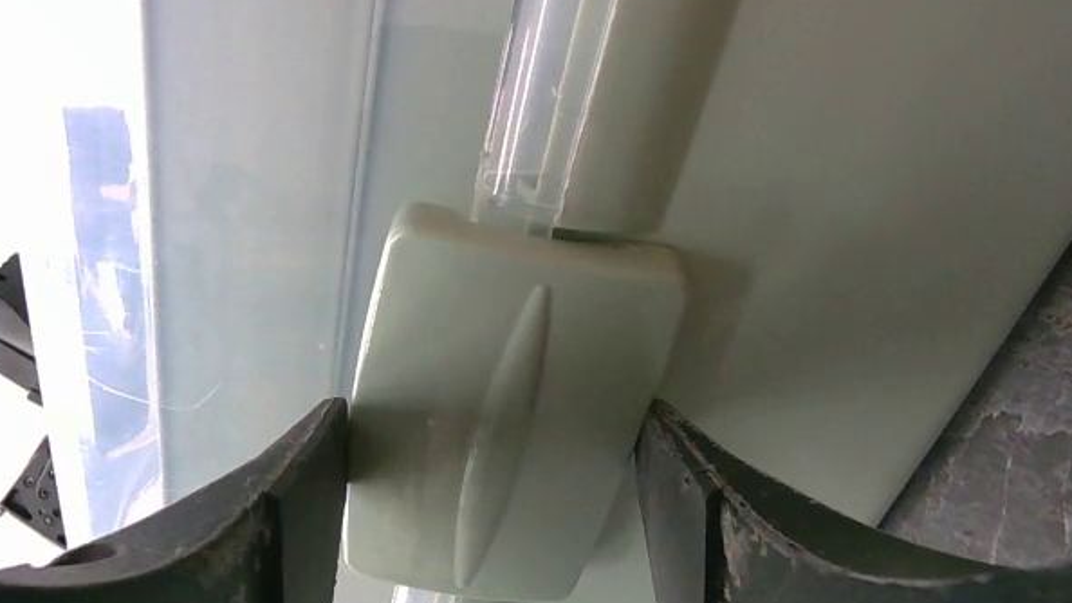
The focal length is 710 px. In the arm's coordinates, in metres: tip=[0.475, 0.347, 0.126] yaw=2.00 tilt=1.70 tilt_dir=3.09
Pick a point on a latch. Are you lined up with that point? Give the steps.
Latch: at (508, 416)
Going straight down, the gripper lands at: (971, 525)
Offset right in the picture ~ 0.010 m (measured parallel to the ground, though from here the point appears left of the landing spot)
Offset up in the picture ~ -0.019 m (measured parallel to the ground, though from here the point appears above the landing spot)
Picture right, in the arm's axes = (cos(yaw), sin(yaw)) = (cos(2.00), sin(2.00)) = (-0.416, 0.909)
Picture up, in the arm's axes = (-sin(yaw), cos(yaw)) = (-0.909, -0.416)
Move = offset right * picture right + offset up * picture up = 0.010 * (-0.416, 0.909) + (-0.019) * (-0.909, -0.416) = (0.013, 0.017) m
New position = tip + move = (0.475, 0.347) + (0.013, 0.017) = (0.488, 0.364) m
Distance to move = sqrt(0.013**2 + 0.017**2) = 0.021 m
Lined up (within 0.02 m)? 0.021 >= 0.02, so no
